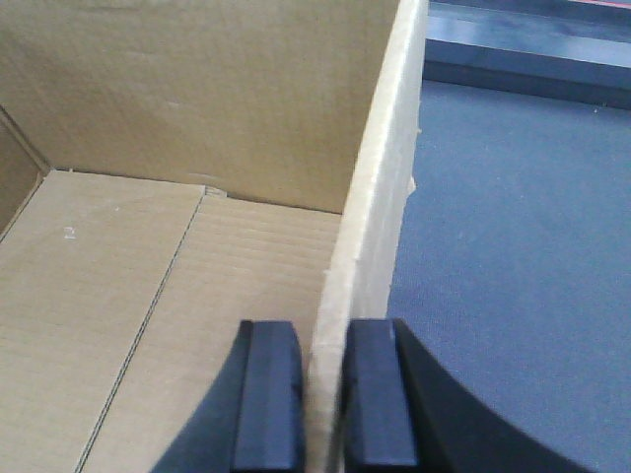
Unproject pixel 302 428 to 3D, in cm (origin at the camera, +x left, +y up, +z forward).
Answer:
(0.2, -3.5, 8.2)

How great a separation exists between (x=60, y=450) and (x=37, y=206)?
0.632 ft

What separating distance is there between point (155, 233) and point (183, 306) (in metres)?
0.068

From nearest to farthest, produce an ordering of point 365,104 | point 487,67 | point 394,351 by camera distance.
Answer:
point 394,351, point 365,104, point 487,67

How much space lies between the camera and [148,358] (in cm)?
30.7

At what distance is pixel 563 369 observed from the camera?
1.573ft

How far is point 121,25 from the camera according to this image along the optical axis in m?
0.271

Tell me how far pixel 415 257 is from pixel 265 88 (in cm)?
30.6

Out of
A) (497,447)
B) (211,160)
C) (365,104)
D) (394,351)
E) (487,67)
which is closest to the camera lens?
(497,447)

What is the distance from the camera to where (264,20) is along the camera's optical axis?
0.242 m

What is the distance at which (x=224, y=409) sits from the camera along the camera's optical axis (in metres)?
0.081

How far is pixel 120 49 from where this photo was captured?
284mm

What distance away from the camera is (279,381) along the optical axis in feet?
0.278

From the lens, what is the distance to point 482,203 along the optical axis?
24.76 inches

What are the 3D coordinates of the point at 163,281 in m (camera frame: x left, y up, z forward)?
(0.104, -0.042, 0.338)

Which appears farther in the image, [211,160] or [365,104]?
[211,160]

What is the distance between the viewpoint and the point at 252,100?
0.290 metres

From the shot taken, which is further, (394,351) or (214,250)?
(214,250)

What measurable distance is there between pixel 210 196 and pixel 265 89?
0.413ft

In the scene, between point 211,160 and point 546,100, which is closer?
point 211,160

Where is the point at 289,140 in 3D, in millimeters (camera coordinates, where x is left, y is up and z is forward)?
(16, 51, 311)

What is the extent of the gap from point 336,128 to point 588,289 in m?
0.400

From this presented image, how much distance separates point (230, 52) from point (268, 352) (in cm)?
21.1
